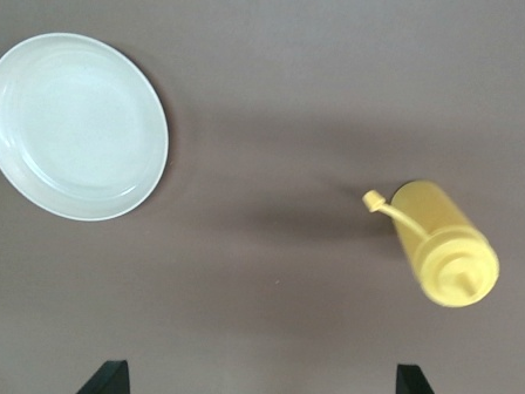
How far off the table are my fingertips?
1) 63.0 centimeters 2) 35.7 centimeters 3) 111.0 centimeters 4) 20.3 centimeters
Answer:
2) 35.7 centimeters
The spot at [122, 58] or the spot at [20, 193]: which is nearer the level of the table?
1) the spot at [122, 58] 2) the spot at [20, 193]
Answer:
2) the spot at [20, 193]
